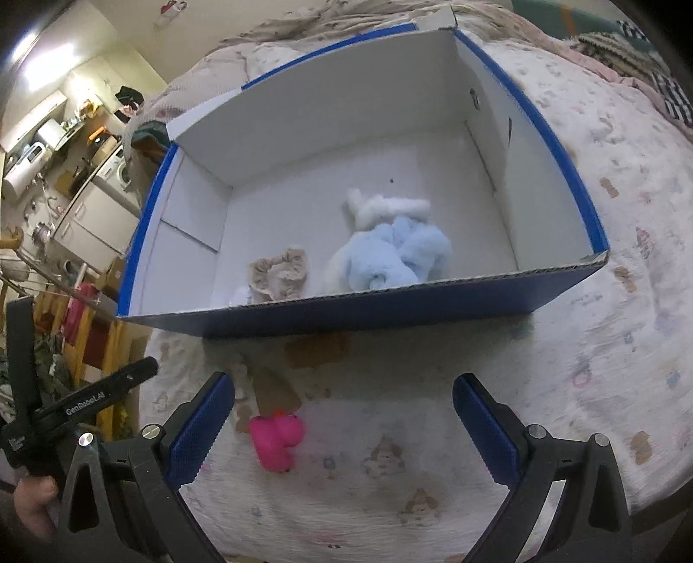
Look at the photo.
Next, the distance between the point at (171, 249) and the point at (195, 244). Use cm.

3.8 cm.

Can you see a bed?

Yes.

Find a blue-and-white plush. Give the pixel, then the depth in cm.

(390, 256), 15.5 cm

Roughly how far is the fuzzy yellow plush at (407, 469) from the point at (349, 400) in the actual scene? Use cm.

No fuzzy yellow plush in view.

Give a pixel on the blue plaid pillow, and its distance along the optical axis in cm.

No blue plaid pillow visible.

